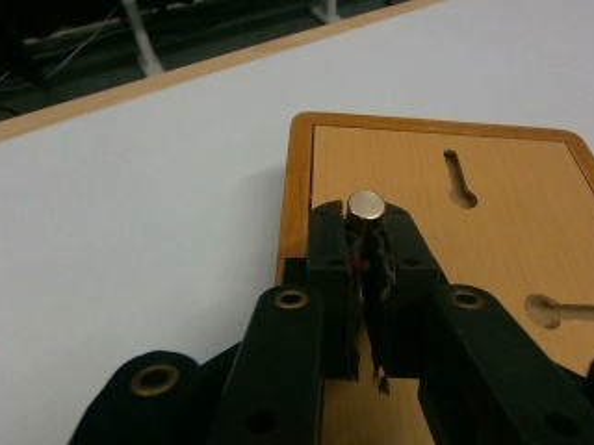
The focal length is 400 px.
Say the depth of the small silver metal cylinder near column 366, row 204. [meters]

0.095 meters

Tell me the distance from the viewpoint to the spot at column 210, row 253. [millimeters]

167 millimeters

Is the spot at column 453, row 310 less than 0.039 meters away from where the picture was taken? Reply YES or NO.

NO

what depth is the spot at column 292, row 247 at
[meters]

0.108 meters

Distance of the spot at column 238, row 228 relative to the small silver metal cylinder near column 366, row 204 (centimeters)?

9.0 centimeters

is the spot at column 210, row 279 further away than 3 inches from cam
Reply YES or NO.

YES

